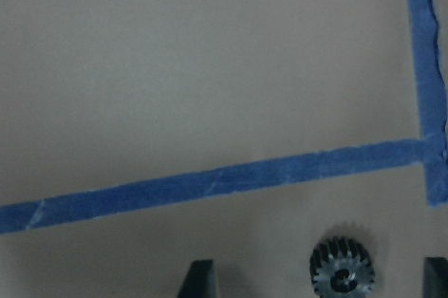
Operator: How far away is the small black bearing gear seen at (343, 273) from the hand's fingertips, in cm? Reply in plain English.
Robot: Straight-line range from the fingertips to the small black bearing gear seen at (343, 273): 1.0 cm.
